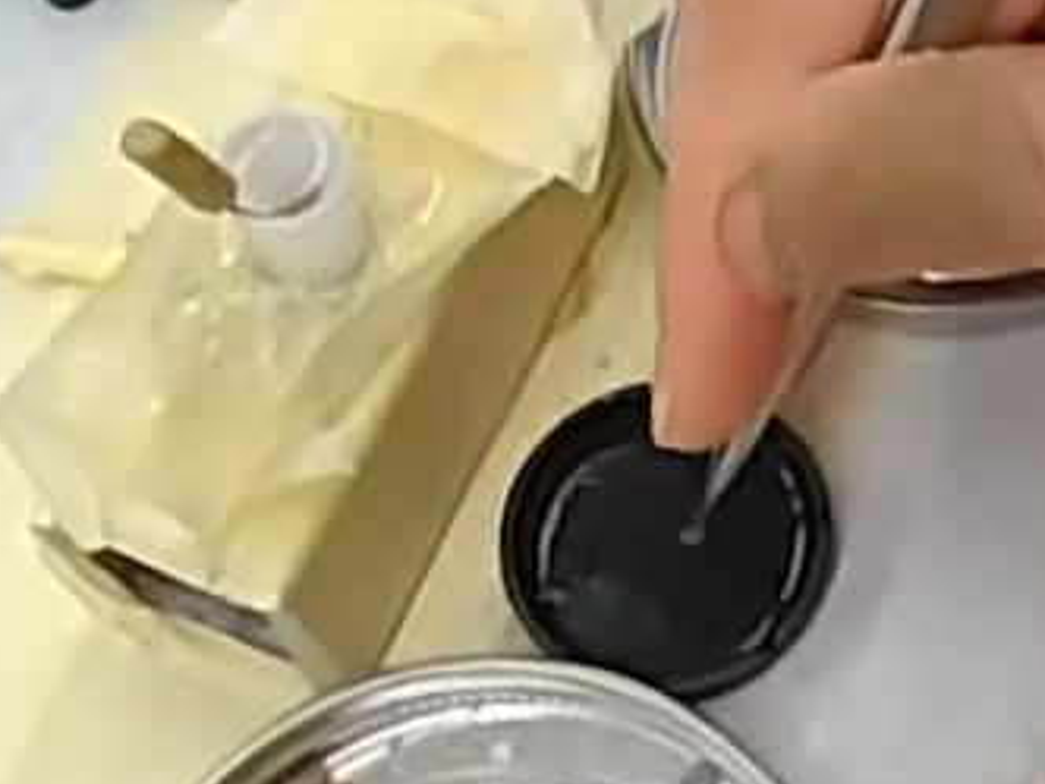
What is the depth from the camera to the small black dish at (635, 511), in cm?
25.3
